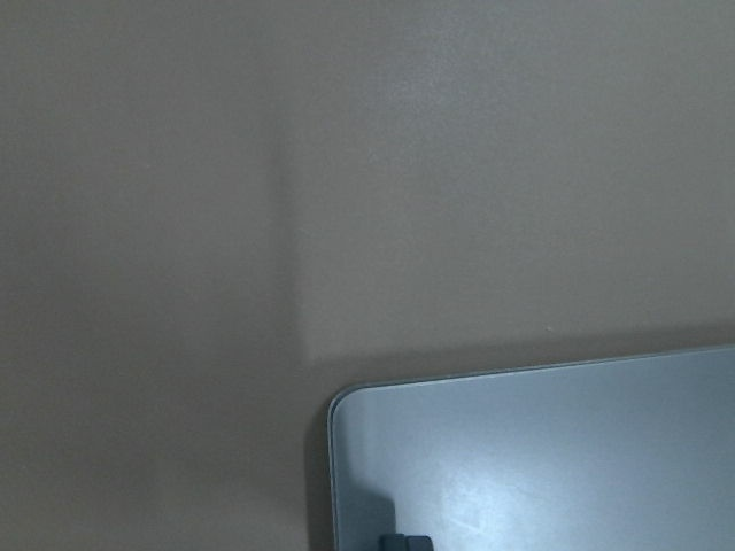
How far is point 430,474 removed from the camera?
17.3cm

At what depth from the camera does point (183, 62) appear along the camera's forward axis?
16.7 centimetres

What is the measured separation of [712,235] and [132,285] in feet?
0.721

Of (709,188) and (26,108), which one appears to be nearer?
(26,108)

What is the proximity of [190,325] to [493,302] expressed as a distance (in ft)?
0.338

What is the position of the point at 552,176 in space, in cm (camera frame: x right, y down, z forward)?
(6.9, -3.8, 20.0)

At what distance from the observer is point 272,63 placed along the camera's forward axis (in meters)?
0.175

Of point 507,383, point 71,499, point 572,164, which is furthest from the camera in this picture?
point 572,164

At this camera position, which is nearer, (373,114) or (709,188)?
(373,114)

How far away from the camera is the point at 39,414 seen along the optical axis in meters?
0.153

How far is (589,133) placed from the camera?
20.5cm

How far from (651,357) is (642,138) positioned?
0.086m

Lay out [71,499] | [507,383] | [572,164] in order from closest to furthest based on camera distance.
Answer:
[71,499] < [507,383] < [572,164]

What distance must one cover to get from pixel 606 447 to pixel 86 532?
171mm

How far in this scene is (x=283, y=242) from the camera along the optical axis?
0.567 ft

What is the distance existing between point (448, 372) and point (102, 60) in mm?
149

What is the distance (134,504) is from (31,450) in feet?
0.108

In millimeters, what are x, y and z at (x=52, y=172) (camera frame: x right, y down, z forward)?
(-93, -31, 157)

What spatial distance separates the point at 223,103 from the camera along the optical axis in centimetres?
17.0

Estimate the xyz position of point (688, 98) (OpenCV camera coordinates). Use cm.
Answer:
(13.1, -7.4, 21.7)

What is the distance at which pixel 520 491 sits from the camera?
181 millimetres

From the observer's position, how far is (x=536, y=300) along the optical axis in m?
0.196

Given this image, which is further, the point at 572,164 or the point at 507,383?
the point at 572,164
